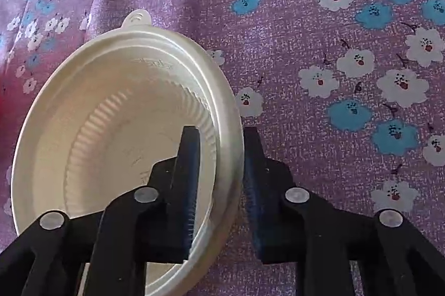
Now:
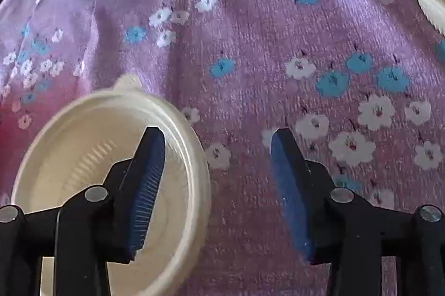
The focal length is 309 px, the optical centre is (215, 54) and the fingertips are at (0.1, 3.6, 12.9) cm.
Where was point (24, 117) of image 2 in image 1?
[29, 81]
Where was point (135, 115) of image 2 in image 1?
[147, 57]
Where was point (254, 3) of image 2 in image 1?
out of view
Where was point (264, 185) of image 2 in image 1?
[305, 133]
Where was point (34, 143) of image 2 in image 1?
[35, 102]
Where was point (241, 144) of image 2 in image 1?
[274, 86]
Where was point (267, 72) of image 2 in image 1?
[298, 5]
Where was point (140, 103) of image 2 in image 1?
[153, 40]
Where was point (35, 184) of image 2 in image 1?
[36, 151]
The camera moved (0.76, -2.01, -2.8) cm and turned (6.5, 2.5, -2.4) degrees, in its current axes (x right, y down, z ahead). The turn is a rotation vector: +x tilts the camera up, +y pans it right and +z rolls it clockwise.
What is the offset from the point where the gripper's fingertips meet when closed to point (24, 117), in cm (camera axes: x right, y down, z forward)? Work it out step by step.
In image 1: (29, 81)
Lens distortion: too large to triangulate
Depth by eye ≈ 27.9 cm
Right of the camera ≈ -20.4 cm
Down from the camera ≈ 6.7 cm
From the fingertips = (right, down, depth) - fingertips = (-20.4, 6.7, 27.9) - (0.1, 3.6, 12.9) = (-20.5, 3.1, 15.0) cm
Between the fingers? no
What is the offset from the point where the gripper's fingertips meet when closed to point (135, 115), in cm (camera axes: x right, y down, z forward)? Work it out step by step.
In image 1: (147, 57)
Lens distortion: too large to triangulate
Depth by eye ≈ 17.6 cm
Right of the camera ≈ -4.7 cm
Down from the camera ≈ 3.6 cm
From the fingertips = (right, down, depth) - fingertips = (-4.7, 3.6, 17.6) - (0.1, 3.6, 12.9) = (-4.8, 0.0, 4.7) cm
Between the fingers? no
